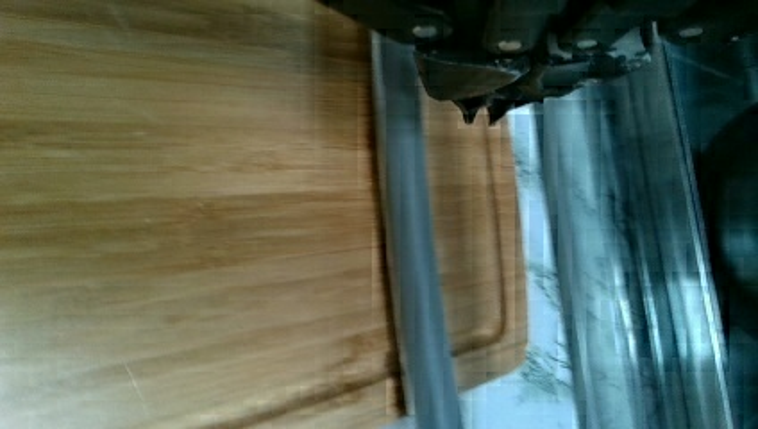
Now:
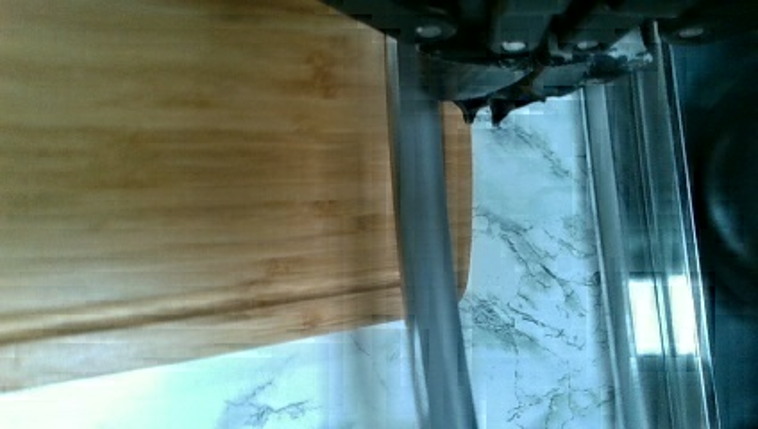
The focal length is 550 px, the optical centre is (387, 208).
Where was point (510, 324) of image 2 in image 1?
[550, 373]
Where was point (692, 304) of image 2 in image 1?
[714, 340]
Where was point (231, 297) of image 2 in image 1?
[319, 385]
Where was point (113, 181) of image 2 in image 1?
[189, 261]
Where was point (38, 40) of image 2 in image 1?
[93, 91]
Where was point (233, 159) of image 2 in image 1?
[310, 225]
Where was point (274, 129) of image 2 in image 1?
[347, 187]
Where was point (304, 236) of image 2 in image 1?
[383, 306]
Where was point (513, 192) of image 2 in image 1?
[542, 236]
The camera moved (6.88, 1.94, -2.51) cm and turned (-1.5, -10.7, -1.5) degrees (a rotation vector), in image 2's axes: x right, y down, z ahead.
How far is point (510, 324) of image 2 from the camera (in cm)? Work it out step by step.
Match in image 1: (550, 373)
Lens distortion: small
Corrected for the turn = (550, 373) rotated by (1.5, 10.7, 1.5) degrees = (663, 375)
Disparity in x = 663 - 510 = 153 px
Pixels from centre = 663 - 387 = 276 px
Depth = (focal length * move right - pixels from centre * move ahead) / disparity = (550 * 6.88 - 276 * (-2.51)) / 153 = (3784 - (-692.76)) / 153 = 4476.76 / 153 = 29.3 cm
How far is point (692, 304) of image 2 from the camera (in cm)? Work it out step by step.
Match in image 1: (714, 340)
Lens distortion: small
Corrected for the turn = (714, 340) rotated by (1.5, 10.7, 1.5) degrees = (865, 354)
Disparity in x = 865 - 692 = 173 px
Pixels from centre = 865 - 387 = 478 px
Depth = (focal length * move right - pixels from centre * move ahead) / disparity = (550 * 6.88 - 478 * (-2.51)) / 173 = (3784 - (-1199.78)) / 173 = 4983.78 / 173 = 28.8 cm
